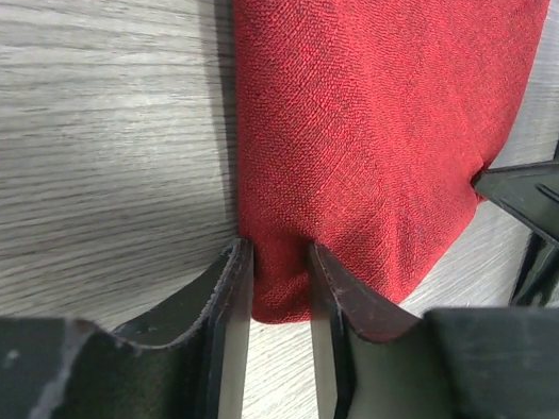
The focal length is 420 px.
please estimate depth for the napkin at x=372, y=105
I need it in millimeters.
About 162 mm.
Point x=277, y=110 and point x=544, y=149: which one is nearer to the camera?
Point x=277, y=110, by the look of it.
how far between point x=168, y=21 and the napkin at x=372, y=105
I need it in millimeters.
Just about 83 mm.
